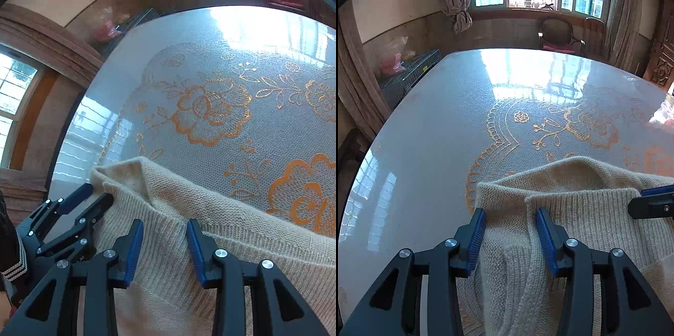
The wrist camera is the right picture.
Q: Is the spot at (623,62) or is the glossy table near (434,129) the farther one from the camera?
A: The spot at (623,62)
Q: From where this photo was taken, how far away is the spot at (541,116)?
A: 8 inches
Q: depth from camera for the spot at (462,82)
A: 11 inches
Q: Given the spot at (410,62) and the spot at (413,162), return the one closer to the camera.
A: The spot at (413,162)
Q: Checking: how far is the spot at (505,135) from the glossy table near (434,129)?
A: 4 inches
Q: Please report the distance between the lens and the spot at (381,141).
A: 8 inches
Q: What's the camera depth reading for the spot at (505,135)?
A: 8 inches
